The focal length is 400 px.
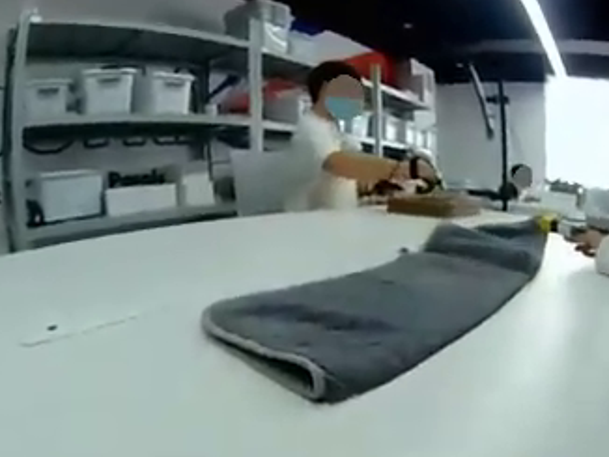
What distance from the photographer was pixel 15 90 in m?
1.429

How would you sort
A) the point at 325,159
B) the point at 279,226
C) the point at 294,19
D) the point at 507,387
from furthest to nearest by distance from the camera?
the point at 294,19 > the point at 325,159 > the point at 279,226 > the point at 507,387

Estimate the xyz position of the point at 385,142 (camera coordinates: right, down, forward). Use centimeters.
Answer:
(82.3, -89.0, 392.6)

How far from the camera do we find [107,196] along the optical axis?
2056 millimetres

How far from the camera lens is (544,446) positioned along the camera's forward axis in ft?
0.465

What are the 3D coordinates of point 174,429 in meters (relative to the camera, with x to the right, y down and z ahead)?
(-0.062, 0.095, 0.164)

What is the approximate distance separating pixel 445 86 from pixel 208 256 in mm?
6450

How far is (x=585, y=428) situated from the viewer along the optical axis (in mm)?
150

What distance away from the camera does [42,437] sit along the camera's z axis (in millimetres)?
143

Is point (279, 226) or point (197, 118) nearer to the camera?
point (279, 226)

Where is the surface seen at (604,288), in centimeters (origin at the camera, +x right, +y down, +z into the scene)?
(41.8, 5.9, 43.0)

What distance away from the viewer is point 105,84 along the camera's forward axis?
5.852ft

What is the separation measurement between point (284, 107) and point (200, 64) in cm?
76.0

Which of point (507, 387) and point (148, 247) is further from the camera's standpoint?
point (148, 247)

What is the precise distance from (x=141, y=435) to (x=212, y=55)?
2.925m

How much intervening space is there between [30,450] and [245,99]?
9.719 feet

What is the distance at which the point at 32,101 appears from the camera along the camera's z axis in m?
1.647

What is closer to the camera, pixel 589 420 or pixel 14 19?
pixel 589 420

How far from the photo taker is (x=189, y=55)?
2.605 m

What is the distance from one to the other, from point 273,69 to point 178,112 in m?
1.210

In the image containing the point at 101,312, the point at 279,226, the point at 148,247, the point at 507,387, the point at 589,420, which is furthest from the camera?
the point at 279,226

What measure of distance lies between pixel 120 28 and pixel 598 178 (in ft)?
19.595

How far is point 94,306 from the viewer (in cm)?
35.2
